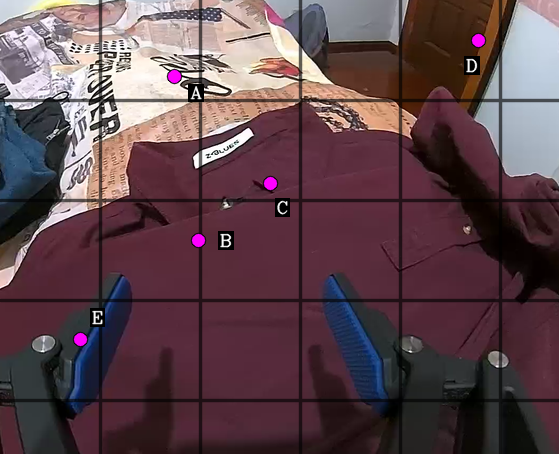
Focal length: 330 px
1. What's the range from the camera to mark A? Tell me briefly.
Approximately 14.1 inches.
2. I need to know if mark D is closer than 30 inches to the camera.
nope
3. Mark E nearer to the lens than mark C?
yep
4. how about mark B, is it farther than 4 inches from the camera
yep
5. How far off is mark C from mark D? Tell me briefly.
Close to 73.9 inches.
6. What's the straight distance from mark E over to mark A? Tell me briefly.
~14.5 inches
